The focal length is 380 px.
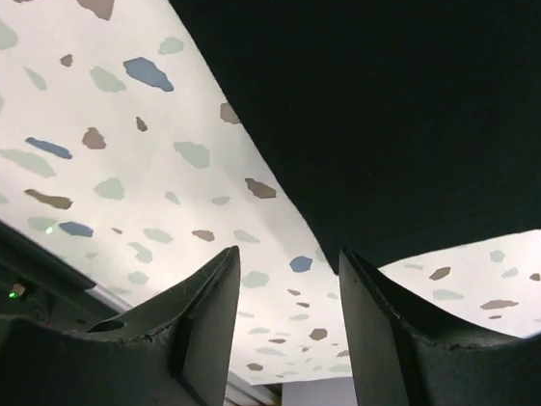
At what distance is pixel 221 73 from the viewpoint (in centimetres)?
12.2

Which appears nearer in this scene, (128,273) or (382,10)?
(382,10)

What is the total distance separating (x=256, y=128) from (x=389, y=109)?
0.046 meters

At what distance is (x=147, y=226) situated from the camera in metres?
0.186

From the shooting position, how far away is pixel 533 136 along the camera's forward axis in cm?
12.9

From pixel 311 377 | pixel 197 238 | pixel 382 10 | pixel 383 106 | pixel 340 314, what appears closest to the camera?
pixel 382 10

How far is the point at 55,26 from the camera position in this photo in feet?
0.379

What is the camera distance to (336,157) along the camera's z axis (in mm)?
144

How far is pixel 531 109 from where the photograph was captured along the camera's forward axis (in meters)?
0.121

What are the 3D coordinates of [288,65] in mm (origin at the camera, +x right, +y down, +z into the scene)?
(6, -43, 118)

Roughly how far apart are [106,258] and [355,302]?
151 millimetres

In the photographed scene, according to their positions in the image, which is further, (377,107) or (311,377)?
(311,377)

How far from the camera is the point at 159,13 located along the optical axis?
110mm

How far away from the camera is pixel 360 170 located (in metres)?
0.148

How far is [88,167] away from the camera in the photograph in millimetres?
159

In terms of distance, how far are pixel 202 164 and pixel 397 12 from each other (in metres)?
0.088

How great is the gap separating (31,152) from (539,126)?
190 millimetres

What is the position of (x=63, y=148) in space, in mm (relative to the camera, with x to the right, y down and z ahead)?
(-81, -21, 152)

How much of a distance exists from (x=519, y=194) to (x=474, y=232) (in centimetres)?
2.8

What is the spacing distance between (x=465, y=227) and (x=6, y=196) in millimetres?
209

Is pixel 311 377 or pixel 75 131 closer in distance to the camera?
pixel 75 131

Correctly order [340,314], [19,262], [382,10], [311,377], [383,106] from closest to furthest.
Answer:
[382,10]
[383,106]
[19,262]
[340,314]
[311,377]

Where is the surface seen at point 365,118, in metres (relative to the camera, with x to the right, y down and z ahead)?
(0.033, -0.029, 0.129)
